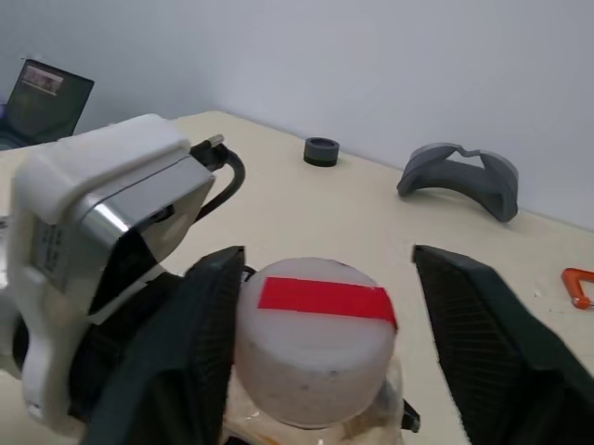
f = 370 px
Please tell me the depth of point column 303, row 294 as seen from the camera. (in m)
It's 0.095 metres away.

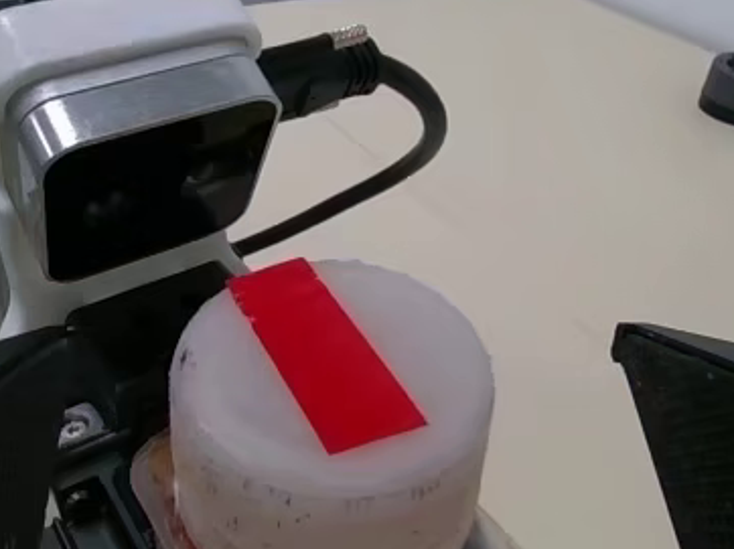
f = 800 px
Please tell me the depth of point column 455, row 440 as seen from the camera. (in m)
It's 0.094 metres away.

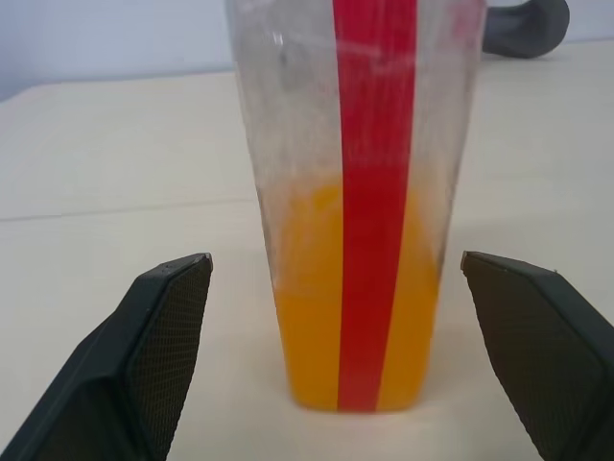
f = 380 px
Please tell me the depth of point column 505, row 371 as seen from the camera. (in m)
It's 0.080 metres away.

